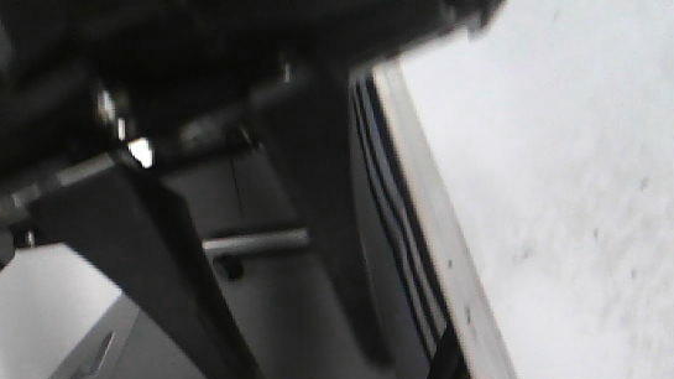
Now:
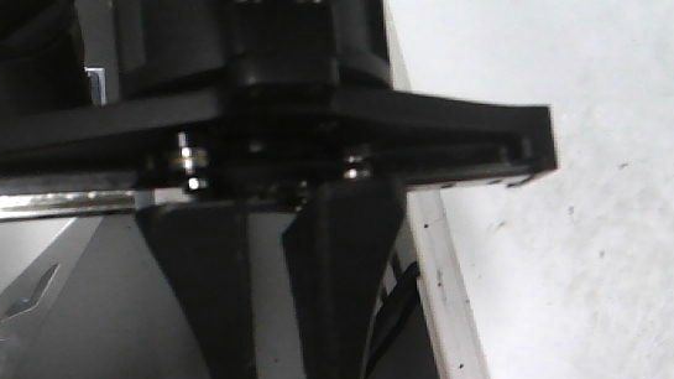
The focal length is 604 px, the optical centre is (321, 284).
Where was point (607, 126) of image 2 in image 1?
[626, 143]
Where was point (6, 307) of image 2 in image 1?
[69, 375]
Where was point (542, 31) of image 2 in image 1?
[551, 58]
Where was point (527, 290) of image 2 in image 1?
[560, 317]
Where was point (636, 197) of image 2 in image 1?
[662, 212]
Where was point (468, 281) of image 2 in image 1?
[500, 314]
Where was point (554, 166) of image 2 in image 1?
moved
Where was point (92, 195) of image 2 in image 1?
moved
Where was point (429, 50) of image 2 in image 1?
[445, 90]
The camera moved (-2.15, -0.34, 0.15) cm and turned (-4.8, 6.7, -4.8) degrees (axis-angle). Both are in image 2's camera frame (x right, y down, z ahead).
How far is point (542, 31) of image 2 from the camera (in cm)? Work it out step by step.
Same point in image 1: (551, 58)
Lens distortion: small
Corrected for the turn = (551, 58) rotated by (4.8, -6.7, 4.8) degrees = (499, 26)
Shift in x = 499 - 542 = -43 px
Pixels from centre = 499 - 321 = 178 px
Depth = (focal length * move right - pixels from centre * move ahead) / shift = (604 * (-2.15) - 178 * 0.15) / (-43) = (-1298.6 - 26.7) / (-43) = -1325.3 / (-43) = 30.8 cm
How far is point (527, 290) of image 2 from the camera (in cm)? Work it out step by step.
Same point in image 1: (560, 317)
Lens distortion: small
Corrected for the turn = (560, 317) rotated by (4.8, -6.7, 4.8) degrees = (480, 282)
Shift in x = 480 - 527 = -47 px
Pixels from centre = 480 - 321 = 159 px
Depth = (focal length * move right - pixels from centre * move ahead) / shift = (604 * (-2.15) - 159 * 0.15) / (-47) = (-1298.6 - 23.85) / (-47) = -1322.45 / (-47) = 28.1 cm
